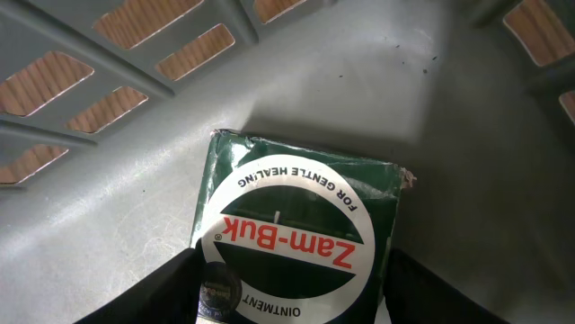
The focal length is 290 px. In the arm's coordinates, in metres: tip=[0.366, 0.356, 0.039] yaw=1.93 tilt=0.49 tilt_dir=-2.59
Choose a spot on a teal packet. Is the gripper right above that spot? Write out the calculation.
Teal packet: at (294, 220)
Going straight down, the gripper lands at: (286, 266)
Offset right in the picture ≈ 0.003 m
Offset up in the picture ≈ 0.017 m
Picture right, in the arm's axes = (cos(yaw), sin(yaw)) = (cos(1.93), sin(1.93)) = (-0.352, 0.936)
Picture up, in the arm's axes = (-sin(yaw), cos(yaw)) = (-0.936, -0.352)
Move = offset right × picture right + offset up × picture up = 0.003 × (-0.352, 0.936) + 0.017 × (-0.936, -0.352) = (-0.017, -0.003) m
New position = tip + move = (0.366, 0.356) + (-0.017, -0.003) = (0.349, 0.353) m
Distance to move = √((-0.017)² + (-0.003)²) = 0.017 m
Lined up (within 0.02 m)? 0.017 < 0.02, so yes
